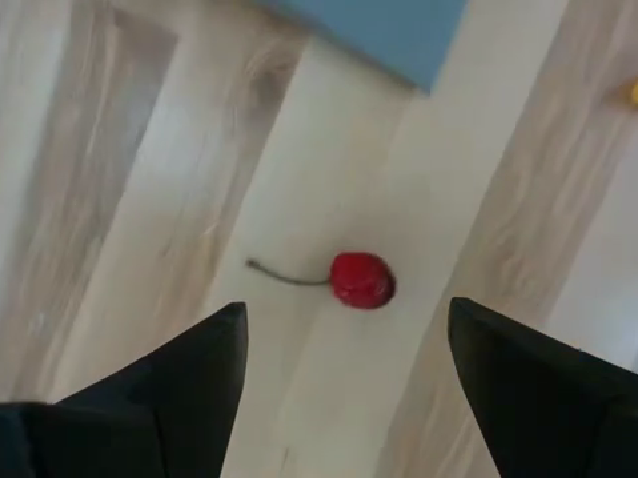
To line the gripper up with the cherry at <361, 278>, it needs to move 0.010m to the right.
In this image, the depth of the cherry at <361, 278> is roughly 0.159m.
